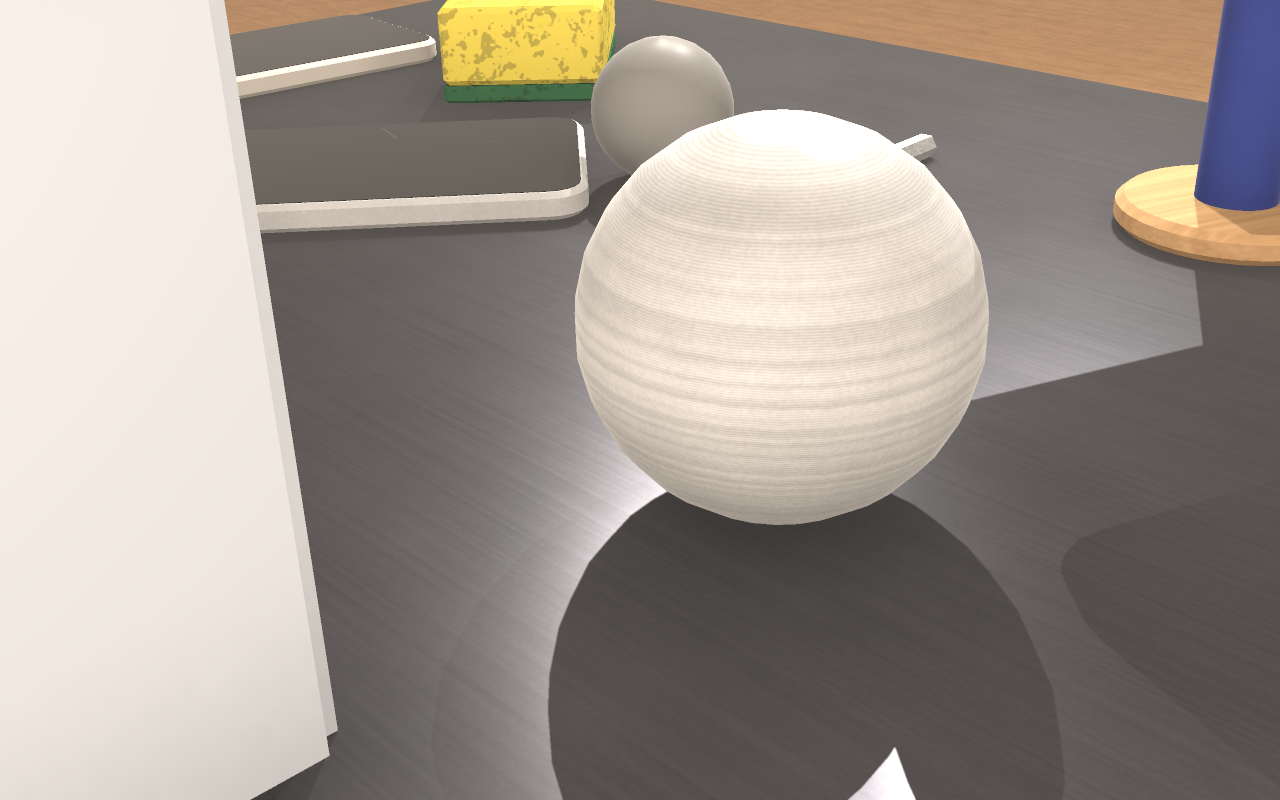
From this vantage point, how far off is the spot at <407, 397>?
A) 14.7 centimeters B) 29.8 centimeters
B
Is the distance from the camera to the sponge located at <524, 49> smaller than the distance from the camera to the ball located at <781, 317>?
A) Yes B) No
B
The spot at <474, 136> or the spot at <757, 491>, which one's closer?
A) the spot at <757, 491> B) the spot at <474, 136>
A
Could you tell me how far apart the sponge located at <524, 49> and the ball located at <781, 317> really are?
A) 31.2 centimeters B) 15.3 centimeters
A
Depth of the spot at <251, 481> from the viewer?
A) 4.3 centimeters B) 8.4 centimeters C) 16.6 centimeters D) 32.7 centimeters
C
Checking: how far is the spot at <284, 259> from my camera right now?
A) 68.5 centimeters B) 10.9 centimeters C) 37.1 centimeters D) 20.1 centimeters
C
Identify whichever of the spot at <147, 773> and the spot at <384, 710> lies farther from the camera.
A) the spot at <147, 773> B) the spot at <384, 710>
B
